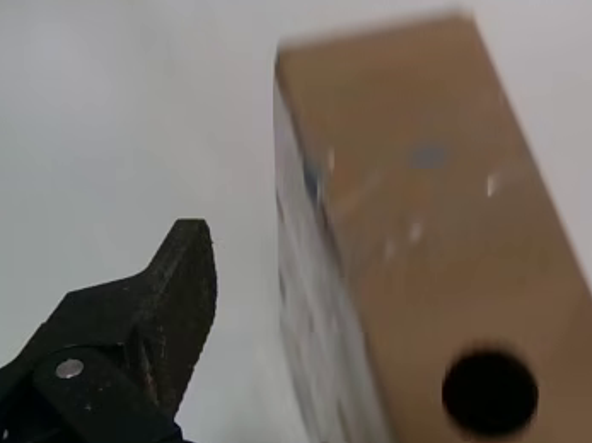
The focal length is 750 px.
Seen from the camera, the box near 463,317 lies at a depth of 149 millimeters.
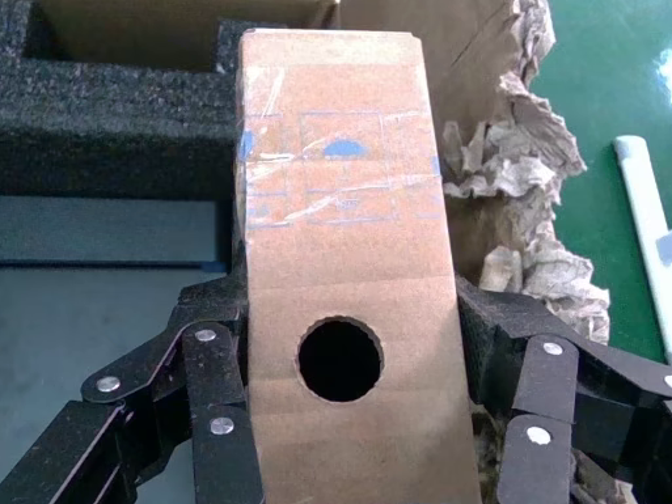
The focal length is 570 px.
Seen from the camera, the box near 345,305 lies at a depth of 131 millimeters.
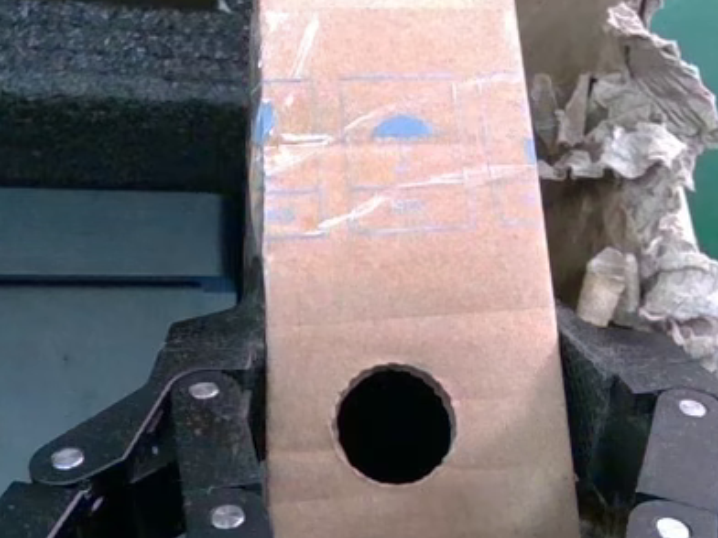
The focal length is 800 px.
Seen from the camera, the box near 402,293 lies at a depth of 132 millimeters.
